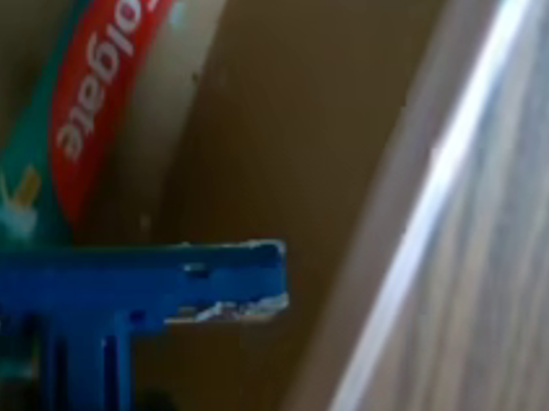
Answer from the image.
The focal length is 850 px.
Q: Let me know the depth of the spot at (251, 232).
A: approximately 6.8 in
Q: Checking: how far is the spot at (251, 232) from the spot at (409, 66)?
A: approximately 2.1 in
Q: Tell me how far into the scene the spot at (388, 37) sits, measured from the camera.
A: approximately 5.5 in
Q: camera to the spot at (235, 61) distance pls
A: approximately 7.8 in
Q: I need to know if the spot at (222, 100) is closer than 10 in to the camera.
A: yep
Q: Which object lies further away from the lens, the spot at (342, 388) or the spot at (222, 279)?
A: the spot at (342, 388)
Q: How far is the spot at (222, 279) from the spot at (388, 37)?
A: approximately 2.5 in
